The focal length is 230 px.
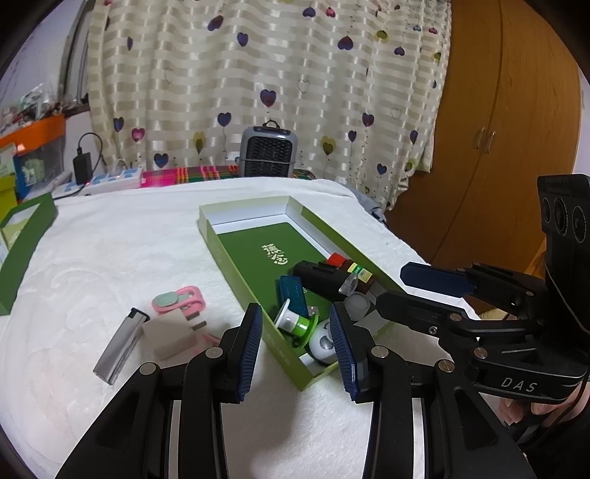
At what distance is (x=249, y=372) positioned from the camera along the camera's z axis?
79 millimetres

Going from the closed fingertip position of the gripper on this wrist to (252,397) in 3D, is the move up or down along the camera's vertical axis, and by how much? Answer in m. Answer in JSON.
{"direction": "down", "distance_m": 0.076}

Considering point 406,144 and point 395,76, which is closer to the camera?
point 395,76

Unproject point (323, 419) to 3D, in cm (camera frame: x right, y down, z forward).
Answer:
(2.2, 12.9, 13.7)

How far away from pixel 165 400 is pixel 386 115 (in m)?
1.022

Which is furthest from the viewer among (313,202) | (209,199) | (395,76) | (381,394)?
(395,76)

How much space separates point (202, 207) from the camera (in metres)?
0.270

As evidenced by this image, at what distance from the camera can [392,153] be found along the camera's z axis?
2.735 feet

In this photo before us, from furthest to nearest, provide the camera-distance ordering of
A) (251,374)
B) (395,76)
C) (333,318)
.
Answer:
(395,76), (333,318), (251,374)

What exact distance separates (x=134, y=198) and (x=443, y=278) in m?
0.443

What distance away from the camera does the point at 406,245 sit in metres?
0.378

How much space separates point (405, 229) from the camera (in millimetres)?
1032

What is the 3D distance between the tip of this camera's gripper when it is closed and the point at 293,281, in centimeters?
10.0

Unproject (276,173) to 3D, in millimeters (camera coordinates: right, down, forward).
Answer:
(-38, -161, 457)

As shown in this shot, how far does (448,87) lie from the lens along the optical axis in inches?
24.66

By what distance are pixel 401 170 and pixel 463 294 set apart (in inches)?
36.01

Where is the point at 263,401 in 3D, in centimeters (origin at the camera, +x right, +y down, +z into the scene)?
(-2.3, 11.4, 14.2)

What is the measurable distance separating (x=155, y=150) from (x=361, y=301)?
667 millimetres

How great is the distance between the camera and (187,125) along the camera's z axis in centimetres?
55.6

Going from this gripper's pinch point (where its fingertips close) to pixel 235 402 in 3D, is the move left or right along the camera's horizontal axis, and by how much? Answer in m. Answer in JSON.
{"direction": "left", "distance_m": 0.020}

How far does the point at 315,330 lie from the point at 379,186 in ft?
3.014

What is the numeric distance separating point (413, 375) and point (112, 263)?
0.299 meters

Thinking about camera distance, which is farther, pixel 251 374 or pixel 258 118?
pixel 258 118

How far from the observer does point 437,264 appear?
0.887 metres

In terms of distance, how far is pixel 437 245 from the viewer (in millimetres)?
879

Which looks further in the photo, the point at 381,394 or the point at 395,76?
the point at 395,76

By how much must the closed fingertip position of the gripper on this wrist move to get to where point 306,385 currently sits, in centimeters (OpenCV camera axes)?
(0.9, 6.3, 1.2)
